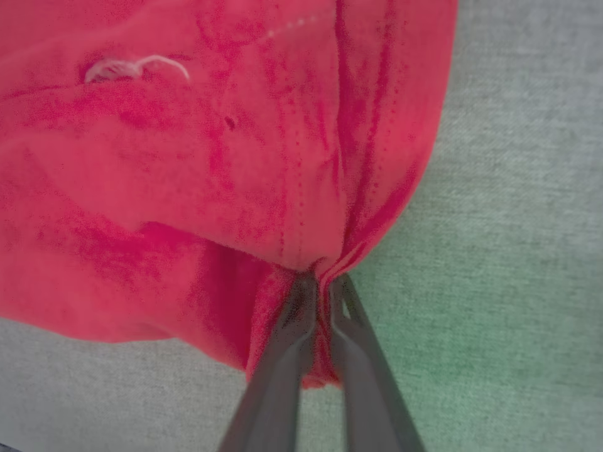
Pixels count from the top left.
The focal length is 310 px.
**Question:** Which one is more in the foreground, point column 17, row 371 or the red hem seen at column 303, row 238?
**Answer:** The red hem seen at column 303, row 238.

**Question:** Would you say point column 474, row 388 sits under 12 centimetres away from the camera?
**Answer:** Yes.

**Question:** In this picture, how far from the camera is point column 584, row 408?
**Answer:** 8.6 centimetres.

**Question:** How far back from the lens is point column 402, row 149?
**Answer:** 8.2 centimetres.

**Question:** How far do you reckon point column 507, row 51 is from the red hem seen at column 303, row 238?
**Answer:** 7.5 centimetres.

